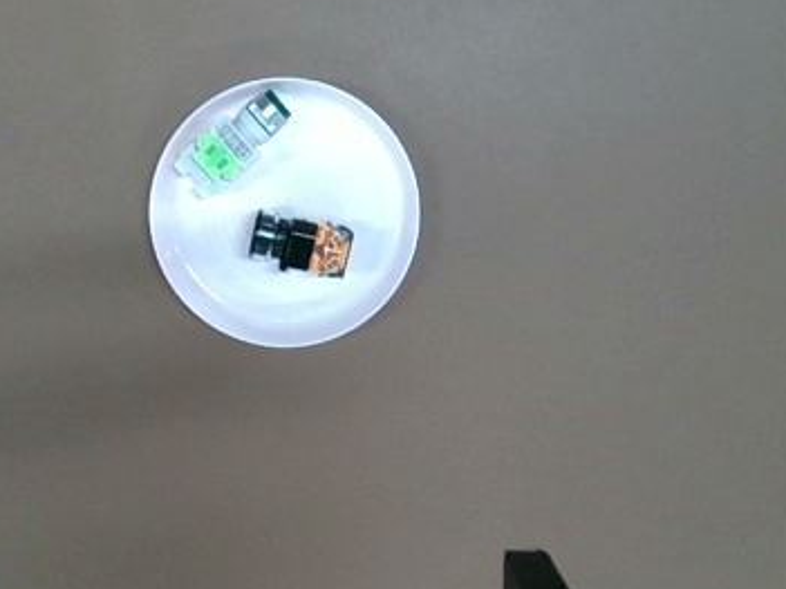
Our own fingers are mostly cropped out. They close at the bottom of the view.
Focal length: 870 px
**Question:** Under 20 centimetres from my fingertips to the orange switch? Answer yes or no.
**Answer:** No

